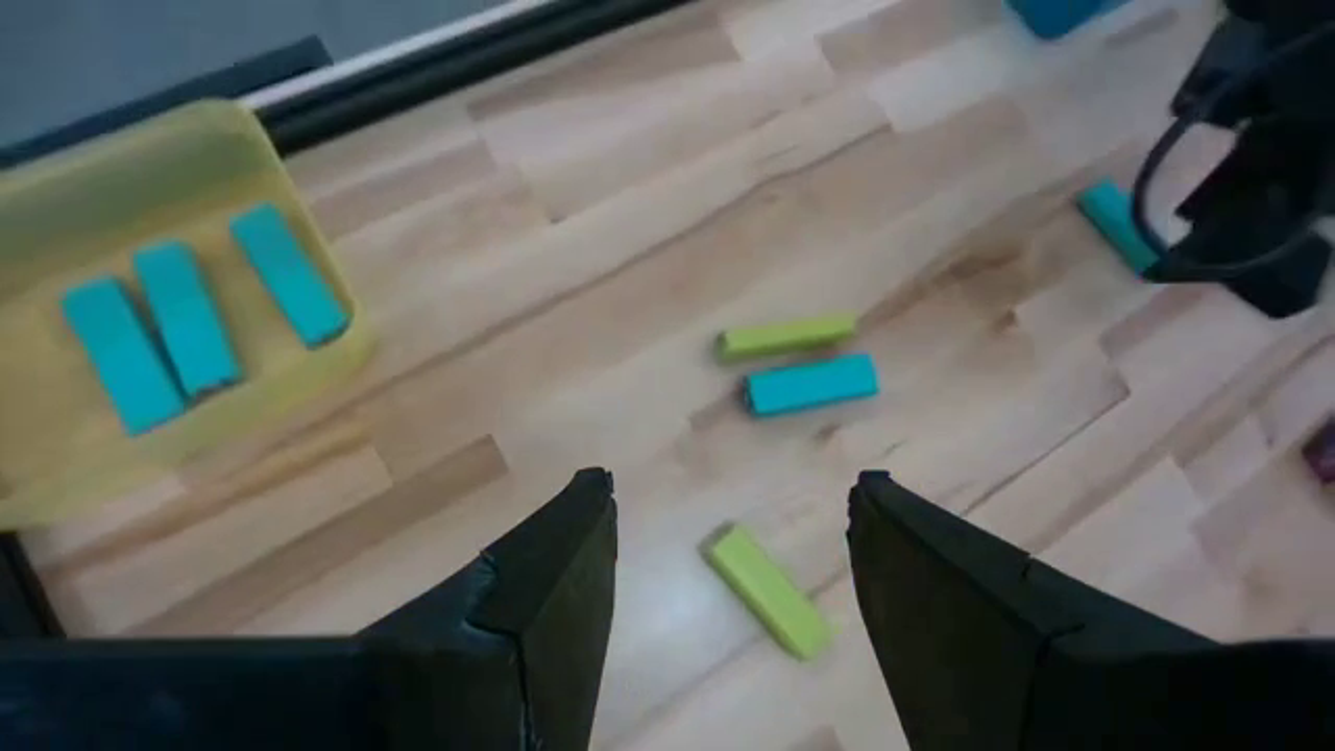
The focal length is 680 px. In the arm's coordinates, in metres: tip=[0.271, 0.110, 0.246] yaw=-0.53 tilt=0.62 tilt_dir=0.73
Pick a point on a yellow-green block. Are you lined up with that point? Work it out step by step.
Yellow-green block: pixel (754, 574)
Where the gripper would land if lowered vertically: (590, 534)
Error right in the image ~ 0.084 m
Error up in the image ~ -0.020 m
Image right, in the arm's axes = (cos(yaw), sin(yaw)) = (cos(-0.53), sin(-0.53)) = (0.863, -0.506)
Image up, in the arm's axes = (-sin(yaw), cos(yaw)) = (0.506, 0.863)
Move = error right * image right + error up * image up = 0.084 * (0.863, -0.506) + (-0.020) * (0.506, 0.863) = (0.062, -0.060) m
New position = tip + move = (0.271, 0.110) + (0.062, -0.060) = (0.333, 0.050) m
Distance to move = sqrt(0.062**2 + (-0.060)**2) = 0.086 m
Lined up (within 0.02 m)? 0.086 >= 0.02, so no
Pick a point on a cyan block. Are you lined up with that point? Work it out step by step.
Cyan block: pixel (288, 274)
Where the gripper would land if lowered vertically: (590, 534)
Error right in the image ~ -0.155 m
Error up in the image ~ 0.125 m
Image right, in the arm's axes = (cos(yaw), sin(yaw)) = (cos(-0.53), sin(-0.53)) = (0.863, -0.506)
Image up, in the arm's axes = (-sin(yaw), cos(yaw)) = (0.506, 0.863)
Move = error right * image right + error up * image up = -0.155 * (0.863, -0.506) + 0.125 * (0.506, 0.863) = (-0.071, 0.186) m
New position = tip + move = (0.271, 0.110) + (-0.071, 0.186) = (0.200, 0.296) m
Distance to move = sqrt((-0.071)**2 + 0.186**2) = 0.199 m
Lined up (within 0.02 m)? 0.199 >= 0.02, so no
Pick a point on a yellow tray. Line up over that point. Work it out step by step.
Yellow tray: pixel (155, 184)
Where the gripper would land if lowered vertically: (590, 534)
Error right in the image ~ -0.212 m
Error up in the image ~ 0.158 m
Image right, in the arm's axes = (cos(yaw), sin(yaw)) = (cos(-0.53), sin(-0.53)) = (0.863, -0.506)
Image up, in the arm's axes = (-sin(yaw), cos(yaw)) = (0.506, 0.863)
Move = error right * image right + error up * image up = -0.212 * (0.863, -0.506) + 0.158 * (0.506, 0.863) = (-0.103, 0.244) m
New position = tip + move = (0.271, 0.110) + (-0.103, 0.244) = (0.168, 0.354) m
Distance to move = sqrt((-0.103)**2 + 0.244**2) = 0.265 m
Already lined up (within 0.02 m)? 0.265 >= 0.02, so no
